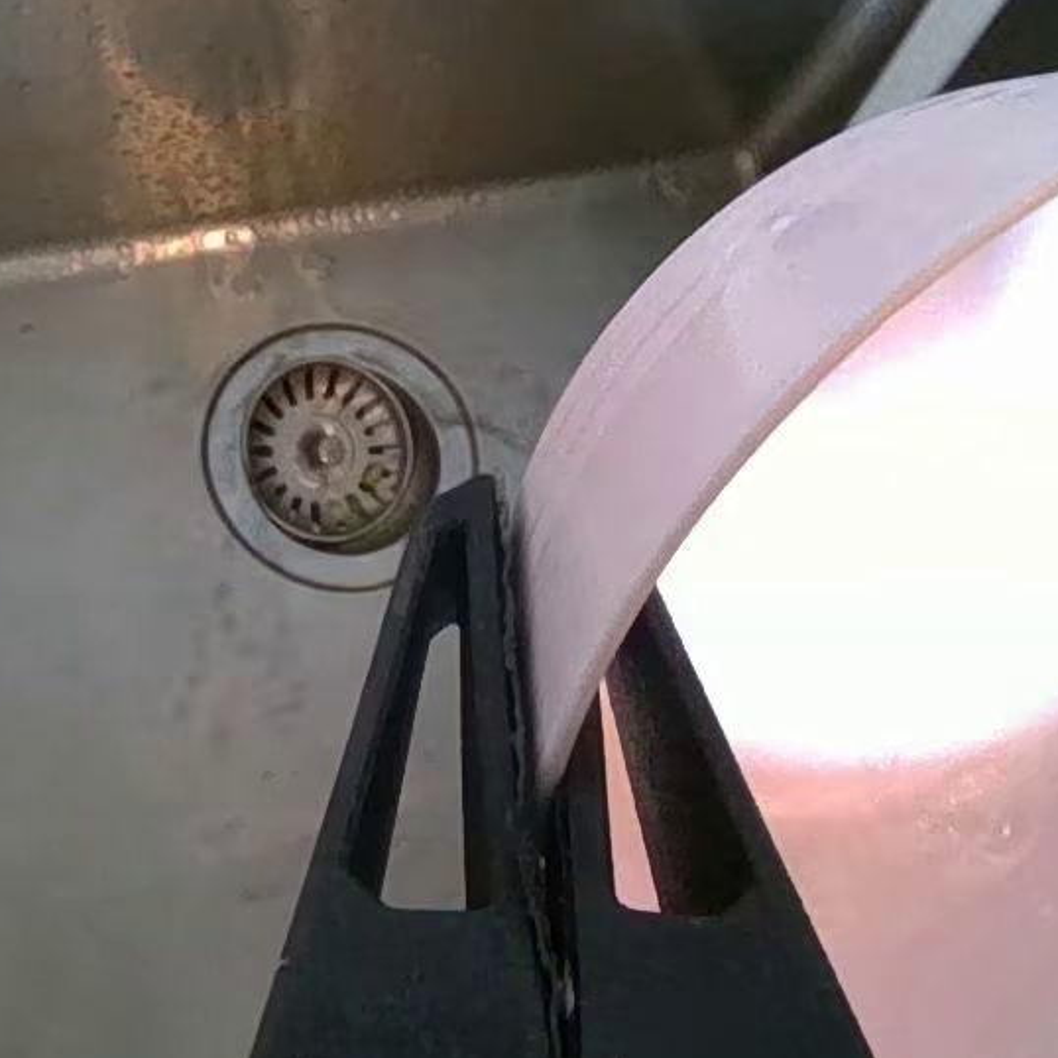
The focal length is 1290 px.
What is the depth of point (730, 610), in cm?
17.1
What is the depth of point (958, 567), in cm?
17.4
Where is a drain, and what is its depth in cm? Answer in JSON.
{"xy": [339, 435], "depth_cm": 54.8}
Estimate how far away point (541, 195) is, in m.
0.592
